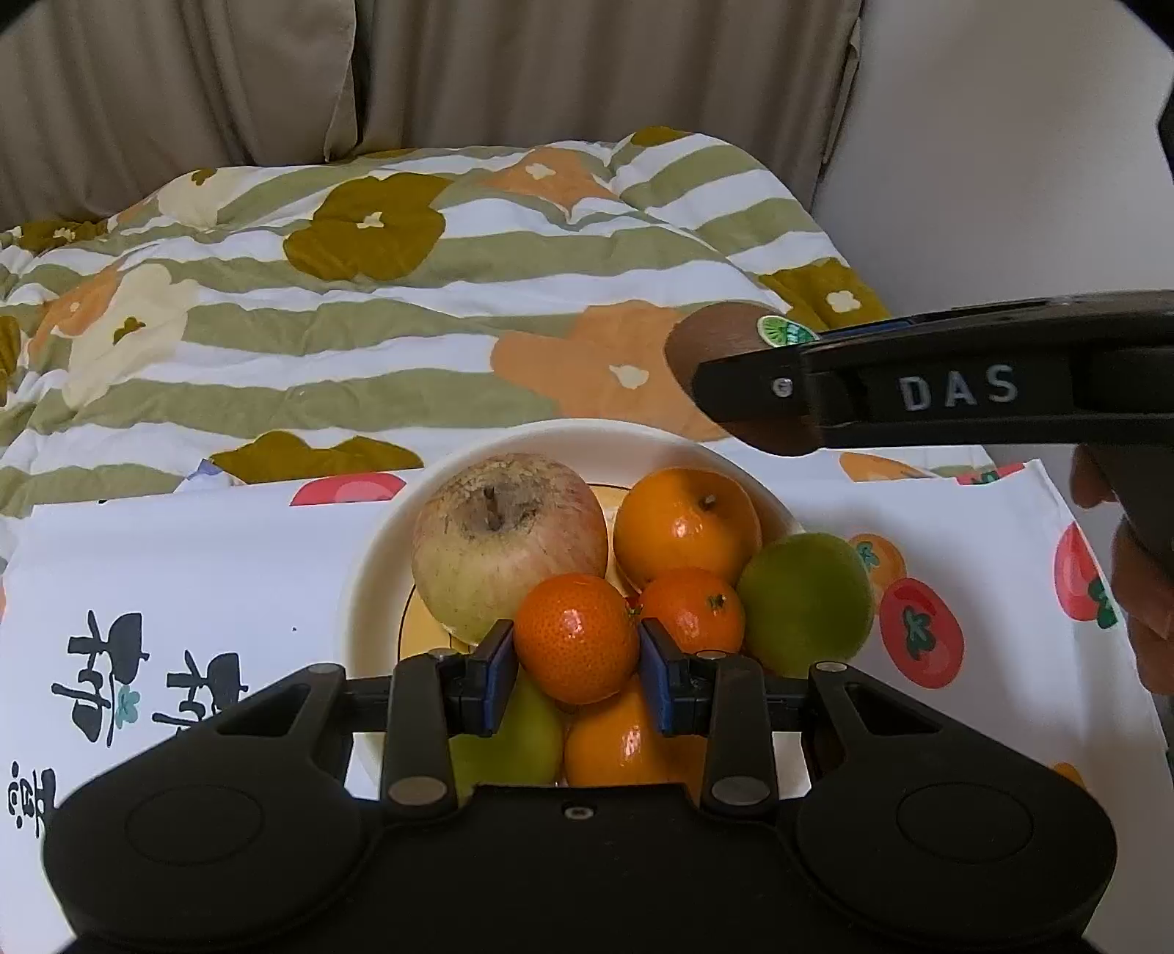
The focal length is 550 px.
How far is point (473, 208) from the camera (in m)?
0.653
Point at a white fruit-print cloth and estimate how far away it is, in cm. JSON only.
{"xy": [184, 588], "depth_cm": 21.7}
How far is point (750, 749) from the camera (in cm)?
7.2
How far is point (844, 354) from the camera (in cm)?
9.3
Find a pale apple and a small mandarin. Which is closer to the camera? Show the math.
Pale apple: at (507, 544), depth ≈ 17.6 cm
Small mandarin: at (577, 635), depth ≈ 13.6 cm
Depths: 13.6 < 17.6
Closer: small mandarin
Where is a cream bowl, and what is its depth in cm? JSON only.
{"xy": [367, 580], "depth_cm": 19.9}
